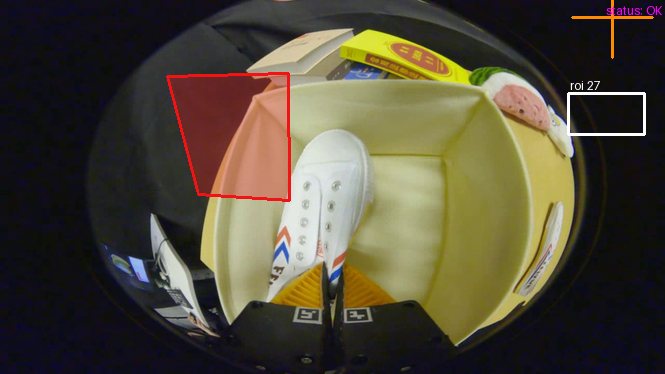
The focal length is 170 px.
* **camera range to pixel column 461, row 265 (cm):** 11.8
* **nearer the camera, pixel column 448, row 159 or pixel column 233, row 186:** pixel column 233, row 186
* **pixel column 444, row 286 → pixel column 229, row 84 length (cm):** 91.0
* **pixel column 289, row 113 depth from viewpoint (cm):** 13.2
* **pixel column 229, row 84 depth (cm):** 43.4
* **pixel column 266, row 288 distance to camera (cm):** 12.9
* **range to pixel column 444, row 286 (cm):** 13.6
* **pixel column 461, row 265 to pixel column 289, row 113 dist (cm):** 23.9
